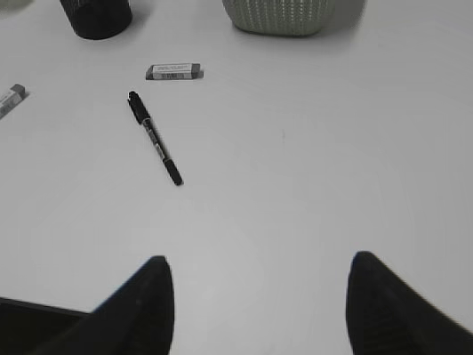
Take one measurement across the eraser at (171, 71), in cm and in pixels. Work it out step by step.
Physical size ≈ 6.2 cm
Edge pixels: (147, 71), (199, 71)
Size in the image = 199 - 147 = 52 px
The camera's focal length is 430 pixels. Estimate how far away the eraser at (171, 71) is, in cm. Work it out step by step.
Distance from the camera = focal length · physical size / size in the image = 430 · 6.2 / 52 = 51.3 cm
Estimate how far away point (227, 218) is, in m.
0.396
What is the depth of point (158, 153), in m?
0.437
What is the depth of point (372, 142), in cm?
43.4
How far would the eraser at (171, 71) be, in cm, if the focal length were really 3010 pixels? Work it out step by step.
Distance from the camera = focal length · physical size / size in the image = 3010 · 6.2 / 52 = 358.9 cm
